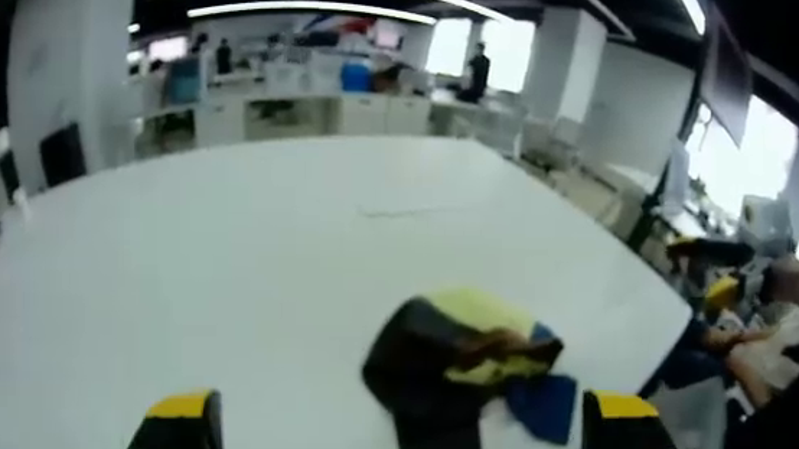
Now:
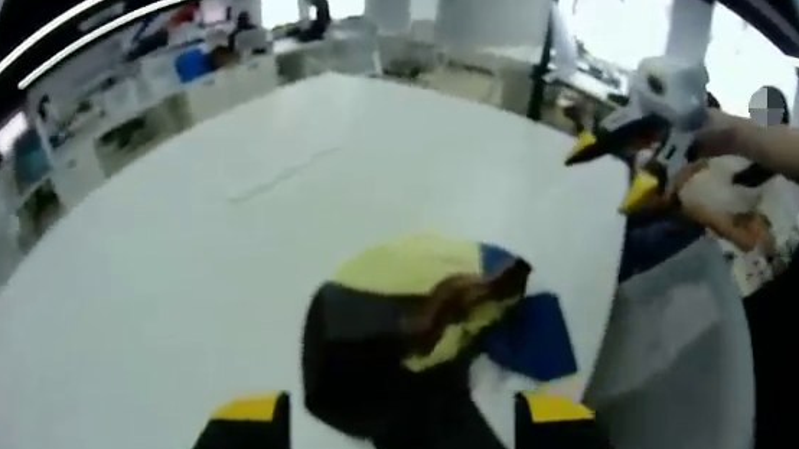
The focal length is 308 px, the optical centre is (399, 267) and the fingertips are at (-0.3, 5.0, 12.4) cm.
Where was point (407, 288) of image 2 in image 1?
[472, 322]
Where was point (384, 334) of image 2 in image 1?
[444, 341]
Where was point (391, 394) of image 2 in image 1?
[426, 388]
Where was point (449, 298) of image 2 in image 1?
[497, 341]
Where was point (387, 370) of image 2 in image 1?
[433, 370]
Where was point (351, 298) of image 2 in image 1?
[431, 312]
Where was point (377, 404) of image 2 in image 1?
[413, 391]
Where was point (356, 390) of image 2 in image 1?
[404, 375]
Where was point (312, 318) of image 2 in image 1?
[399, 314]
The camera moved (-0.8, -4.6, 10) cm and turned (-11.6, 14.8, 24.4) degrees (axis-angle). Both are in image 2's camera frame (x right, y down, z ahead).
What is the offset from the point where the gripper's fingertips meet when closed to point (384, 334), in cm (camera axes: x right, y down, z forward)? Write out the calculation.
Same point in image 1: (444, 341)
Lens distortion: small
With the camera's turn undone = (444, 341) rotated by (11.6, -14.8, -24.4) degrees = (379, 271)
Disparity in y = 271 - 334 = -63 px
Pixels from centre = 271 - 267 = 4 px
Depth = (focal length * move down - pixels from centre * move ahead) / disparity = (308 * (-4.6) - 4 * 10) / (-63) = (-1416.8 - 40) / (-63) = -1456.8 / (-63) = 23.1 cm
Right of the camera ~ -1.2 cm
Down from the camera ~ 5.2 cm
Offset = (right, down, depth) - fingertips = (-1.2, 5.2, 23.1) - (-0.3, 5.0, 12.4) = (-0.9, 0.2, 10.7) cm
Between the fingers? no
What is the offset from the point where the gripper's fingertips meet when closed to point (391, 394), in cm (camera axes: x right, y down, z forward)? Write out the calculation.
Same point in image 1: (426, 388)
Lens distortion: small
With the camera's turn undone = (426, 388) rotated by (11.6, -14.8, -24.4) degrees = (381, 317)
Disparity in y = 317 - 394 = -77 px
Pixels from centre = 317 - 267 = 50 px
Depth = (focal length * move down - pixels from centre * move ahead) / disparity = (308 * (-4.6) - 50 * 10) / (-77) = (-1416.8 - 500) / (-77) = -1916.8 / (-77) = 24.9 cm
Right of the camera ~ -0.7 cm
Down from the camera ~ 11.0 cm
Offset = (right, down, depth) - fingertips = (-0.7, 11.0, 24.9) - (-0.3, 5.0, 12.4) = (-0.4, 6.0, 12.5) cm
Between the fingers? no
